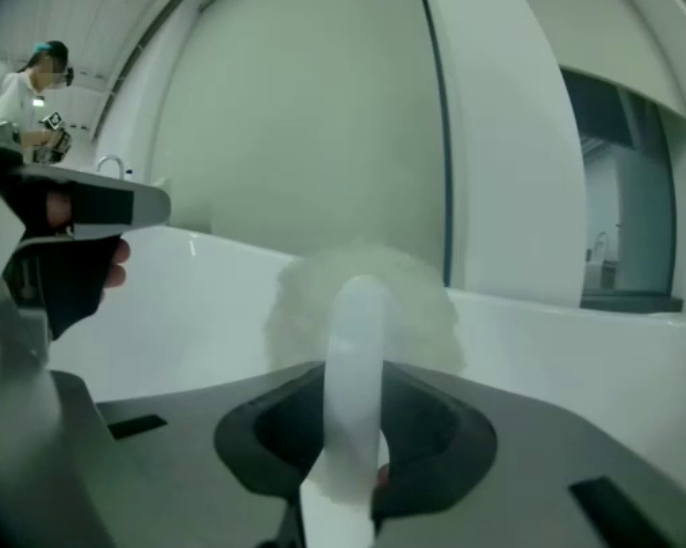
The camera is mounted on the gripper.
Is the spot at (186, 171) in excess of 1400 millimetres from the lens? Write 1 for yes and 0 for no.
Answer: 0
From the viewpoint of this shot, is the spot at (218, 152) under 1000 millimetres away? Write 1 for yes and 0 for no.
Answer: 1
Please verify whether the lens is less than 430 millimetres from the spot at (213, 221). Write 1 for yes and 0 for no.
Answer: 0
